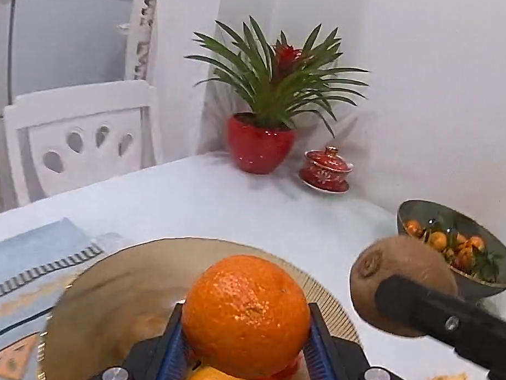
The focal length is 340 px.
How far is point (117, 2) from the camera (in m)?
0.897
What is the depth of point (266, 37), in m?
0.761
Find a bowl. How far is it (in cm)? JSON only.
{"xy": [472, 289], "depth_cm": 43.6}
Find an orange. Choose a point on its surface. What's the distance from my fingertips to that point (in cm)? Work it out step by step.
Where the fingertips would meet: at (245, 317), depth ≈ 13.1 cm
Orange: at (246, 311), depth ≈ 9.6 cm
Ahead = object depth - fingertip depth = 9.6 - 13.1 = -3.5 cm
Right of the fingertips ≈ 0.0 cm
Down from the fingertips ≈ -1.1 cm
Straight-line distance = √(ahead² + right² + down²) = √((-3.5)² + 0.0² + (-1.1)²) = 3.7 cm
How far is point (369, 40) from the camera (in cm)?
62.2
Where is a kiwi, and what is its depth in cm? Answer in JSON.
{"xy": [408, 256], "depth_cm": 15.1}
